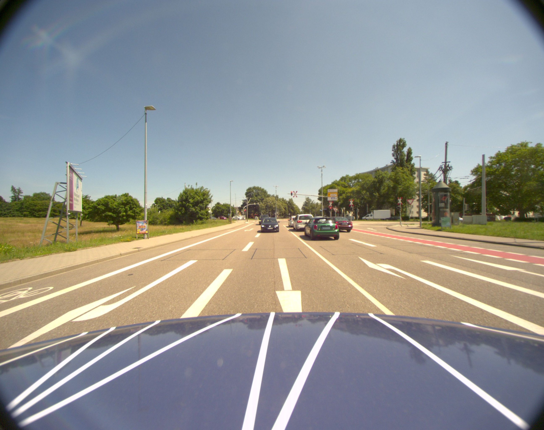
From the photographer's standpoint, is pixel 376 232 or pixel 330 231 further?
pixel 376 232

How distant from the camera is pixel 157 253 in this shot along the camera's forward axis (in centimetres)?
887

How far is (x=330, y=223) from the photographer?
1315 centimetres

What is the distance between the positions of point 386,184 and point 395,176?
4.46m

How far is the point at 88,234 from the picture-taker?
29.6 metres

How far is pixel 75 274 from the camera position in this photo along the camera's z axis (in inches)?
230

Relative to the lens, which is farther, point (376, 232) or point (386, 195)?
point (386, 195)

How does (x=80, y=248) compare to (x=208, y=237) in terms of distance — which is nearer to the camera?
(x=80, y=248)

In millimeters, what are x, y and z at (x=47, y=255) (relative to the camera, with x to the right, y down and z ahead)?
(-8934, 1512, 7550)

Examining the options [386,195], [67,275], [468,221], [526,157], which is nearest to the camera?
[67,275]

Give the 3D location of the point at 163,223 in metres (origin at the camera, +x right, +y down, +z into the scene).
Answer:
(-31.20, 1.77, 54.32)

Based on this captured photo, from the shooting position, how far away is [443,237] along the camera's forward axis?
14.5 meters

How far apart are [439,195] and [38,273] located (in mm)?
29397

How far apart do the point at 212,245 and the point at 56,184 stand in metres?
16.2

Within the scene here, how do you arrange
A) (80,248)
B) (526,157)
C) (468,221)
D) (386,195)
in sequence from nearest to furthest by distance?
(80,248)
(468,221)
(526,157)
(386,195)

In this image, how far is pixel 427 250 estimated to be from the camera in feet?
29.2

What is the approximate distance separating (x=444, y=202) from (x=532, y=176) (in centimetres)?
4605

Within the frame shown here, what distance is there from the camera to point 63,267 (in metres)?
6.17

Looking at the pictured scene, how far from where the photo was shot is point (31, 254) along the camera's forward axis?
7.64 metres

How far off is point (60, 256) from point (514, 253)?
1916 centimetres

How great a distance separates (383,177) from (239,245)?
201 feet

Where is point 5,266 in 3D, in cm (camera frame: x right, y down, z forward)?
(-862, 158, 616)

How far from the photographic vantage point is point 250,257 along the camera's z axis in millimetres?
7733
